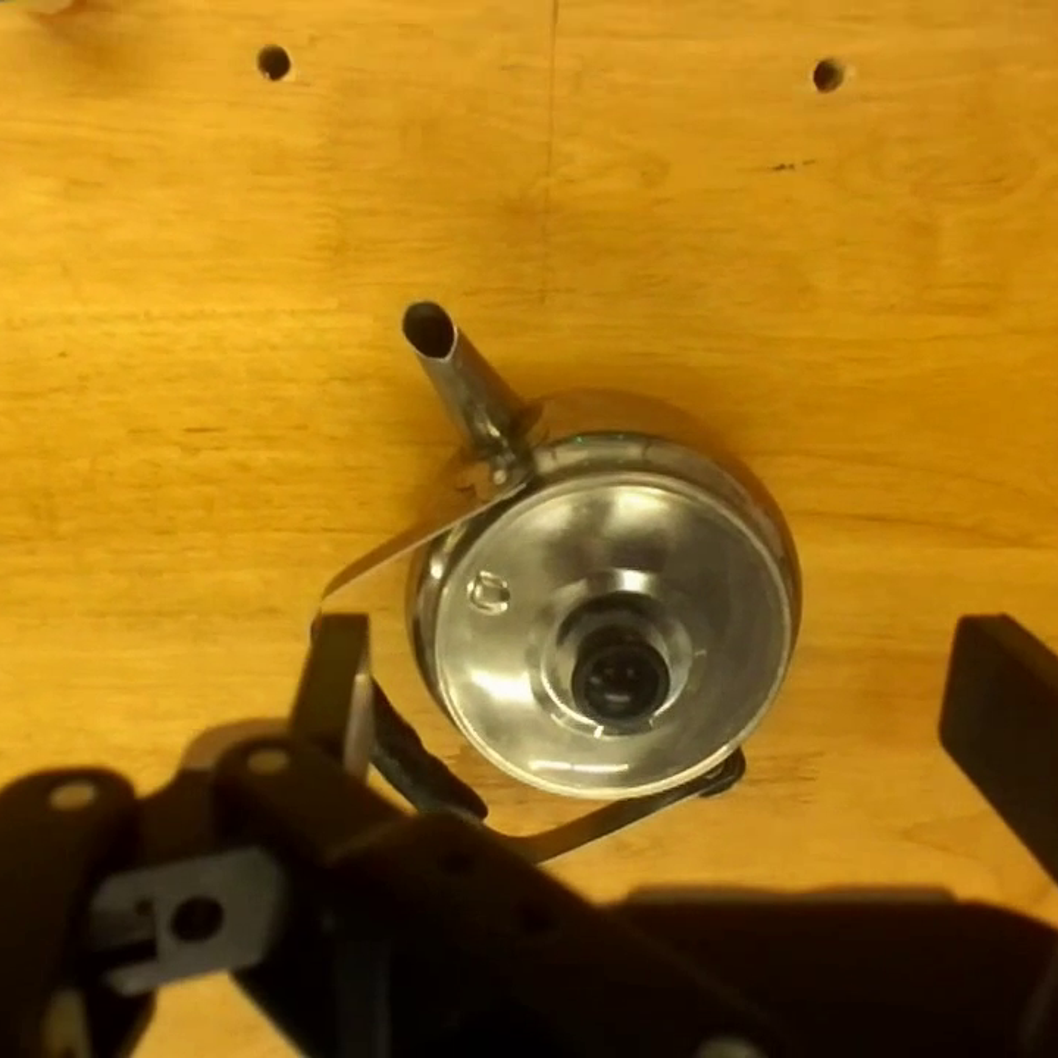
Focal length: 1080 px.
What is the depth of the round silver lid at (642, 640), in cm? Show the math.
Actual span ≈ 9.2 cm
Endpoints: (441, 583), (780, 680)
Span in the image = √((780 − 441)² + (680 − 583)²) = 353 px
Depth = focal length × actual span ÷ span in the image = 1080 × 9.2 ÷ 353 = 28.1 cm
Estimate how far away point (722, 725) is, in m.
0.285
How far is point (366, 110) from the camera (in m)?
0.311
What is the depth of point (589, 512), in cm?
26.4
